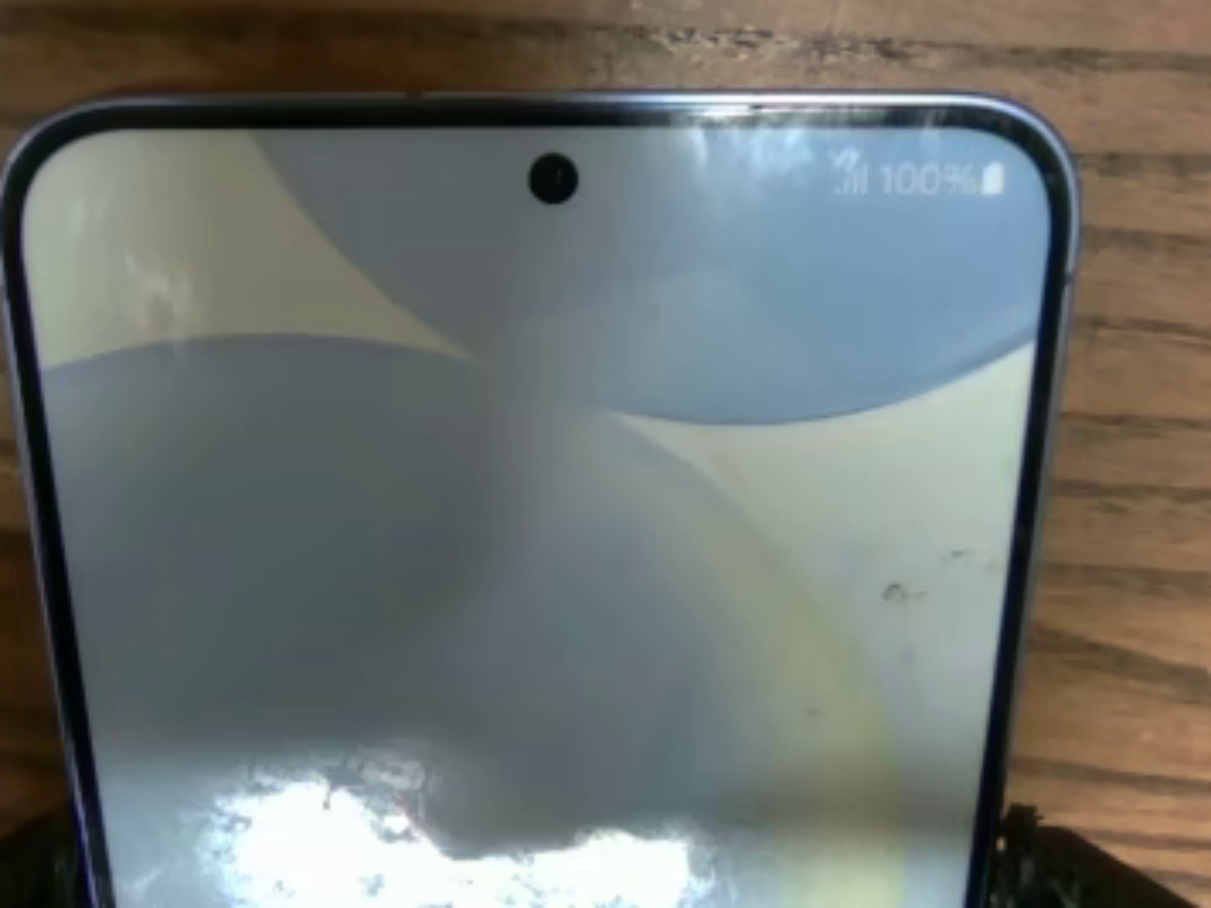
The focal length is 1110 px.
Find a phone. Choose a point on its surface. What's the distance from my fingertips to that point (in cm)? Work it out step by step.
Where the fingertips would meet: at (546, 873), depth: about 9.5 cm
Phone: at (535, 389), depth: about 8.4 cm
Forward = object depth - fingertip depth = 8.4 - 9.5 = -1.1 cm
Right of the fingertips: about -0.1 cm
Down from the fingertips: about -4.1 cm
Straight-line distance = sqrt(forward^2 + right^2 + down^2) = sqrt((-1.1)^2 + (-0.1)^2 + (-4.1)^2) = 4.2 cm
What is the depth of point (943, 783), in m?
0.10
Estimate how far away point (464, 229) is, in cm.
8.1
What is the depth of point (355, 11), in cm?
7.9
